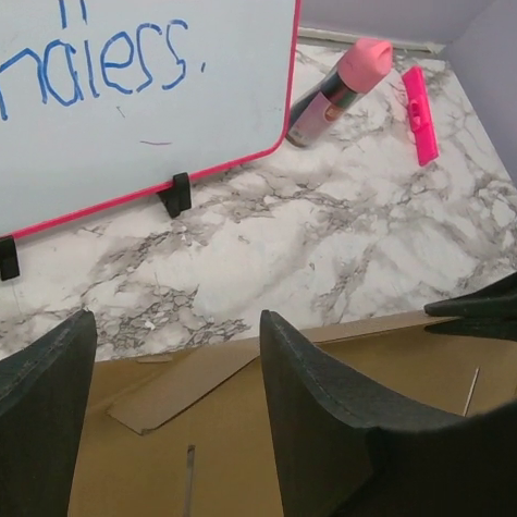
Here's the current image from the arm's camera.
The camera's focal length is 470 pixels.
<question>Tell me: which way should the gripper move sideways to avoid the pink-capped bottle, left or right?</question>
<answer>left</answer>
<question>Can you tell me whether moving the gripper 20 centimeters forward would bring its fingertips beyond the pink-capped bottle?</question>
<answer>no</answer>
